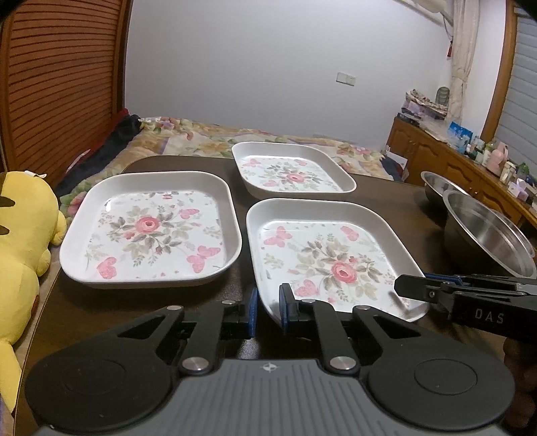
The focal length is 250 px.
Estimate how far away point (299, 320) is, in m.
0.104
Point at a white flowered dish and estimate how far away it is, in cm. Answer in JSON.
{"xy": [140, 229], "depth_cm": 20.7}
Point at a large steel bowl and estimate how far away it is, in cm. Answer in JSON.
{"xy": [472, 247], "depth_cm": 19.4}
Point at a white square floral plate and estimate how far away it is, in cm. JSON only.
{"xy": [271, 168], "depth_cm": 34.2}
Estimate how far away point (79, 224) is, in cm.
17.5
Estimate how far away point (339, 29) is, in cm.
148.0
